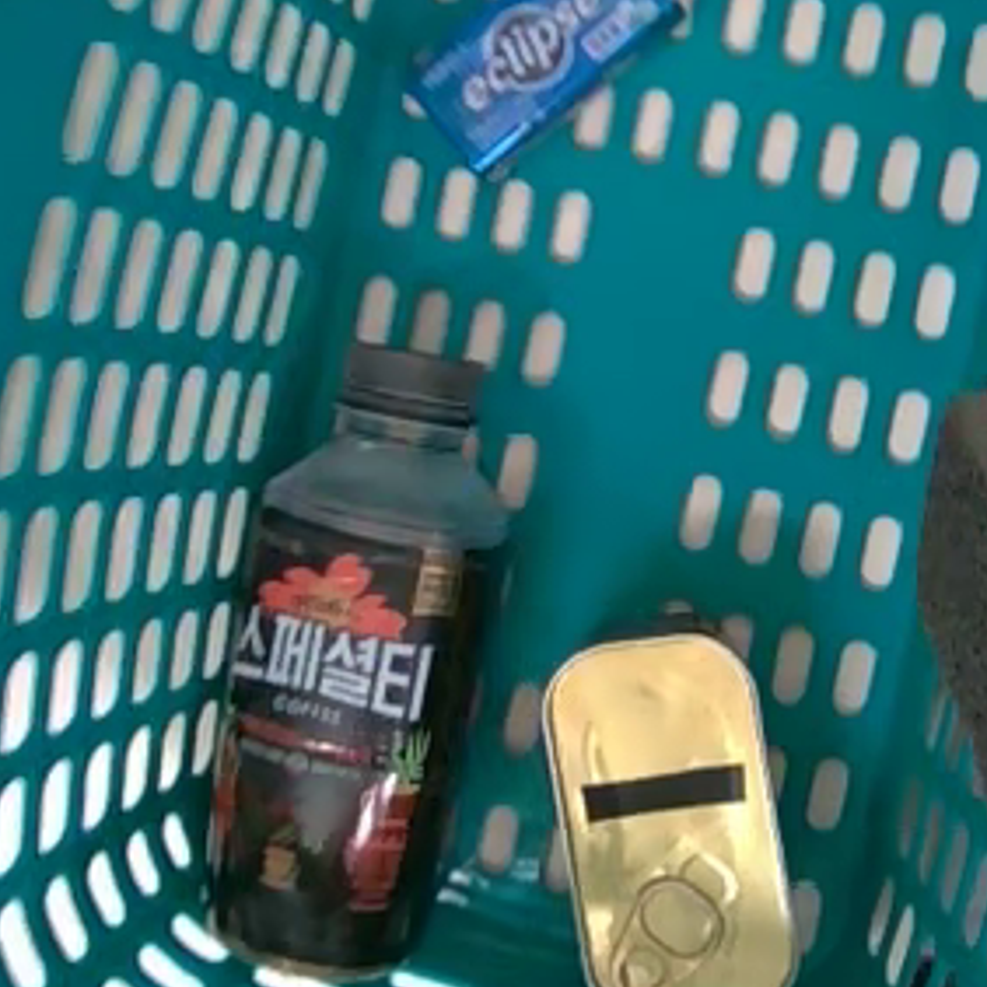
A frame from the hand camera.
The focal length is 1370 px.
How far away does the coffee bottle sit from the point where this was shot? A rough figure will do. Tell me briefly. Depth: 348 mm.
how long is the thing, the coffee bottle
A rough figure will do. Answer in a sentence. That's around 161 mm.
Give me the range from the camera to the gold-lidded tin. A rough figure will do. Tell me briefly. About 356 mm.
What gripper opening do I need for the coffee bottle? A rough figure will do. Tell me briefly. Maybe 63 mm.
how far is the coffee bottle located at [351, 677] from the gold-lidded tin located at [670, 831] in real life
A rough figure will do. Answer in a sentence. That's roughly 93 mm.
